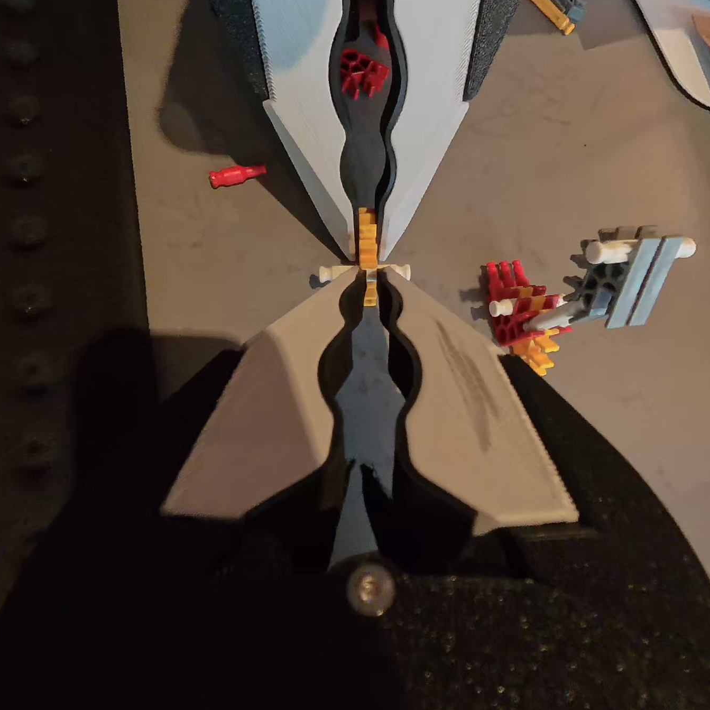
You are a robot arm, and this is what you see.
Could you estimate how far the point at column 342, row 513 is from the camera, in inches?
6.0 inches.
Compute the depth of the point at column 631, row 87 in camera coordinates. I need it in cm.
22.3 centimetres.
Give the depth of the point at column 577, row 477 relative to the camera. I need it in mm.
70 millimetres.
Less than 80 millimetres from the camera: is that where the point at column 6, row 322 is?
No.
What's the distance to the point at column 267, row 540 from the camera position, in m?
0.063 metres.
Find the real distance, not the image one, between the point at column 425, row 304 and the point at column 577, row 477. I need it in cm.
5.7 centimetres.
